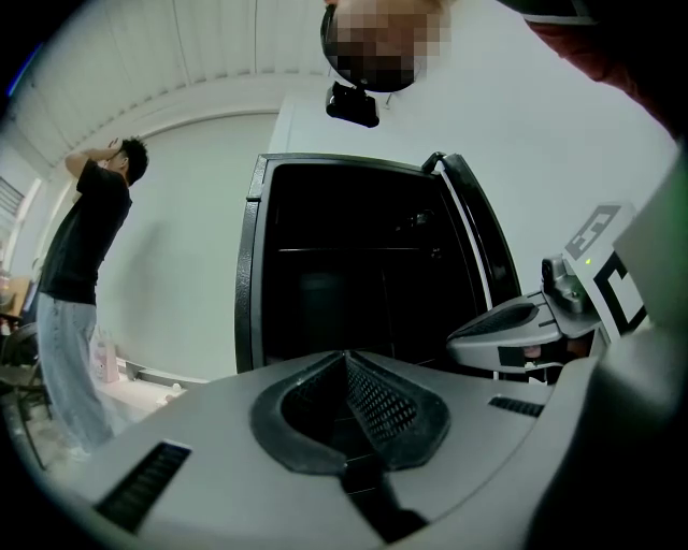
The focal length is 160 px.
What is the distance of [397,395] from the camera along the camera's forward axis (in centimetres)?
6.2
